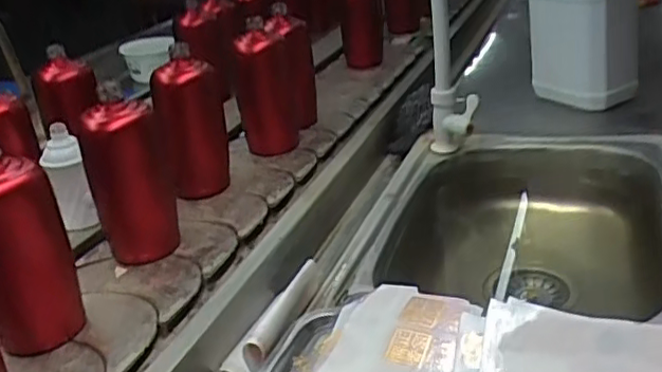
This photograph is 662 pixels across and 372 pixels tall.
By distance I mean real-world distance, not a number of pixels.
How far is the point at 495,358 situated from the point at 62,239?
0.394 m

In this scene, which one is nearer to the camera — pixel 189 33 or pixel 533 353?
pixel 533 353

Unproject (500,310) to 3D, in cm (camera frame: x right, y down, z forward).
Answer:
(14.1, 10.3, 55.0)

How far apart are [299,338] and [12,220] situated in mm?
265

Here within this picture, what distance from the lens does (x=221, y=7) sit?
1.278 metres

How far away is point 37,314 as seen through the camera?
600 millimetres

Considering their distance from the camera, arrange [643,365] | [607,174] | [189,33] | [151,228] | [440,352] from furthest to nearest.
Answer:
[189,33], [607,174], [151,228], [440,352], [643,365]

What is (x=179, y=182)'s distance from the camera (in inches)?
34.90

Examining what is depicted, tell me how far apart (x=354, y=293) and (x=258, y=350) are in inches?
5.11

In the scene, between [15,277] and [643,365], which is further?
[15,277]

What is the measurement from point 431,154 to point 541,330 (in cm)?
46.0

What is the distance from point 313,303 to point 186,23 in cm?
84.7

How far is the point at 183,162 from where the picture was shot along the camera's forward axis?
0.883 m

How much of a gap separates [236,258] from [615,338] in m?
0.385

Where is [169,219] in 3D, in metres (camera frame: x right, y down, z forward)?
(-0.186, 0.038, 0.763)

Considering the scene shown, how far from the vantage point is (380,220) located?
802mm

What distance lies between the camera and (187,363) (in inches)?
21.62

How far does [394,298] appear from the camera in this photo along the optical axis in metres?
0.601

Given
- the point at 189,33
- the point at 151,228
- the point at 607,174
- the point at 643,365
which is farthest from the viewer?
the point at 189,33

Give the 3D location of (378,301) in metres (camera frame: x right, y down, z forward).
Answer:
(0.043, 0.105, 0.602)

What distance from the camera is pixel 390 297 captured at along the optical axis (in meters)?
0.605

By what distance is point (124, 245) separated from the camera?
731 millimetres

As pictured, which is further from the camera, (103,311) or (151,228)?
(151,228)
